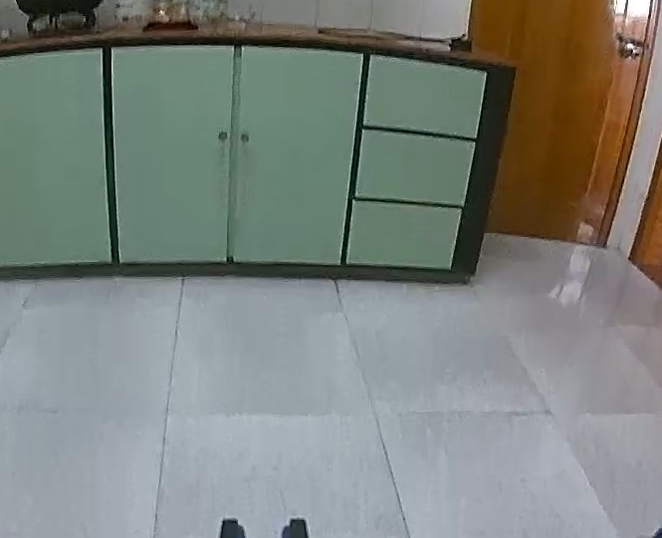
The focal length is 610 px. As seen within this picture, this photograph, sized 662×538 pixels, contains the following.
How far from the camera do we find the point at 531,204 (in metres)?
2.644

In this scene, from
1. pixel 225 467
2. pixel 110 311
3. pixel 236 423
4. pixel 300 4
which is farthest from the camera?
pixel 300 4

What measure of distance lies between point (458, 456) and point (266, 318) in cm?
71.6

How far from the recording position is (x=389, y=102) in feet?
5.927

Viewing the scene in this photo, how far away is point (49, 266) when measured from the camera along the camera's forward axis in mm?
1864

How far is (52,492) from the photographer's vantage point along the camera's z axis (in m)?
1.086

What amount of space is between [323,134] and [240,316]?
0.598 meters

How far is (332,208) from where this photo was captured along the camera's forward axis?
1.934m

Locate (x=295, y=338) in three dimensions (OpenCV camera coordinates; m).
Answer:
(-0.100, 0.193, 1.706)

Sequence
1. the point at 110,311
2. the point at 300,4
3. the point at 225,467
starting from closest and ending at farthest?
1. the point at 225,467
2. the point at 110,311
3. the point at 300,4

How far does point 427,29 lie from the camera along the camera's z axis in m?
2.243

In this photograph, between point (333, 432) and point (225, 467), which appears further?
point (333, 432)

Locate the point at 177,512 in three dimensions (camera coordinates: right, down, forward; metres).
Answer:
(-0.297, 0.470, 1.098)

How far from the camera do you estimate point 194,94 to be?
170.4 centimetres

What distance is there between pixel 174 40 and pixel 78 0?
0.430 metres

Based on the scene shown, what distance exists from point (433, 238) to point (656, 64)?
1.465m

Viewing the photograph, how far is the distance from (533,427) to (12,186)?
1.664 meters

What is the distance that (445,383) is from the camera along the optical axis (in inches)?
63.01

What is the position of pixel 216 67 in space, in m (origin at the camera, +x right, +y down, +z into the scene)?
(-0.311, -0.590, 1.681)

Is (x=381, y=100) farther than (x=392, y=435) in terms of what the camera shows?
Yes

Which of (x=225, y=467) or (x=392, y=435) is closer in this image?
(x=225, y=467)

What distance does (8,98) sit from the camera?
1.598m

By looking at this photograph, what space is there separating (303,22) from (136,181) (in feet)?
2.945
